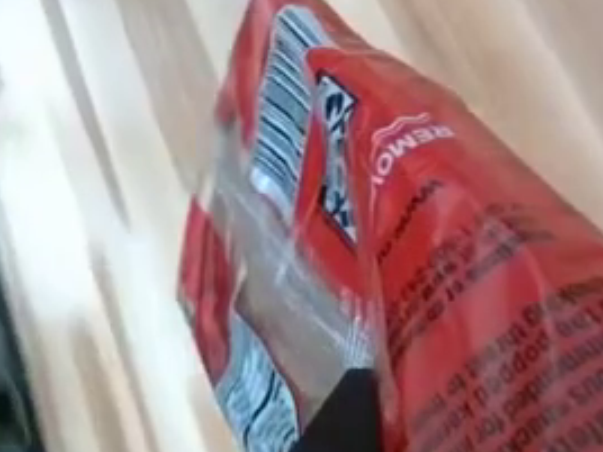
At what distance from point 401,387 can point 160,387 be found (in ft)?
0.96

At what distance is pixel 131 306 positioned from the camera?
37.4 centimetres

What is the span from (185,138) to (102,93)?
0.264 feet

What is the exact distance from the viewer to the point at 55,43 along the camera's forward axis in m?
0.44

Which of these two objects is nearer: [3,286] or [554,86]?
[554,86]

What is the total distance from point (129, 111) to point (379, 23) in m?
0.16

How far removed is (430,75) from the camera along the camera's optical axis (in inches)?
10.04

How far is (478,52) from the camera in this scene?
9.57 inches

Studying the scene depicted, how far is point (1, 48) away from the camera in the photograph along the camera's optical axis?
0.48 meters

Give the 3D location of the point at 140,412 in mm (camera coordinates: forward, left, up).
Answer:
(365, 82, -95)

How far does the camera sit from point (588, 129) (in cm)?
21.7

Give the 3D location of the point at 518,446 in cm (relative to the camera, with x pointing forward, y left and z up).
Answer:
(6.3, -1.9, -2.0)

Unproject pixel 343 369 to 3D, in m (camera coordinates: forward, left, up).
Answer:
(0.111, -0.006, -0.022)

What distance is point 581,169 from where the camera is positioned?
218 millimetres

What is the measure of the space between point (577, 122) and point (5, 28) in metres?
0.39

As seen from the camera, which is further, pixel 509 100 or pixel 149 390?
pixel 149 390

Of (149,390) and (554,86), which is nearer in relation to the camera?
(554,86)

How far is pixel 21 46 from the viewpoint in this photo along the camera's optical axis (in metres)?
0.47

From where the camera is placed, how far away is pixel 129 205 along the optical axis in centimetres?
37.9

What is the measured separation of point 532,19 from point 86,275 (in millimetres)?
274

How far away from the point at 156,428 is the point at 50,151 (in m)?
0.18
